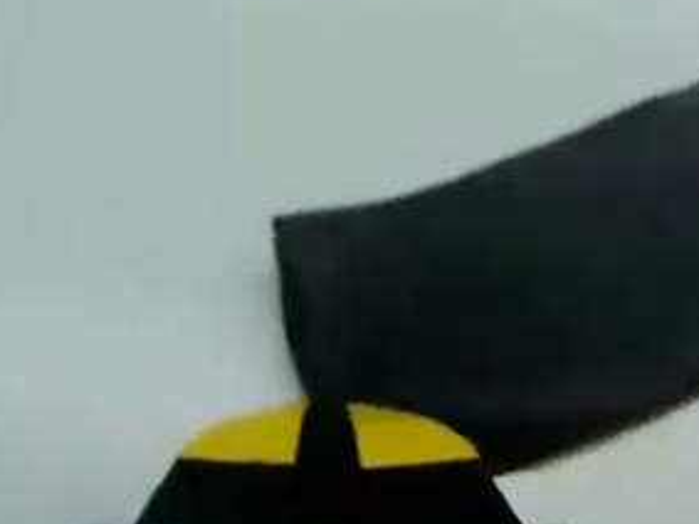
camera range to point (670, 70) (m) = 0.20
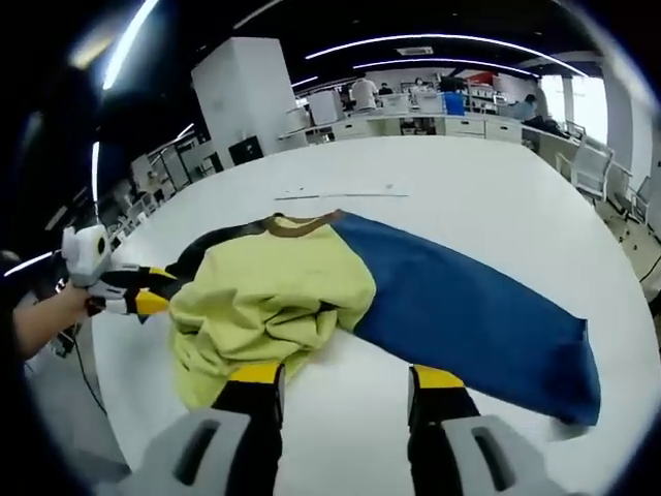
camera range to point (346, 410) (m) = 0.13
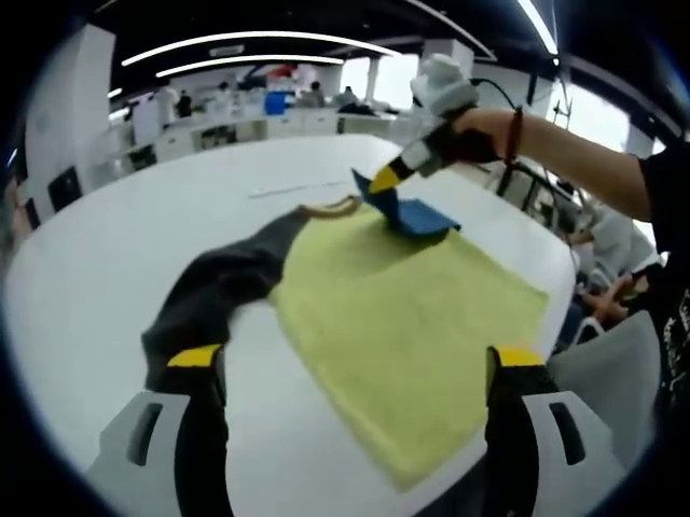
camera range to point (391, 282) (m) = 0.30
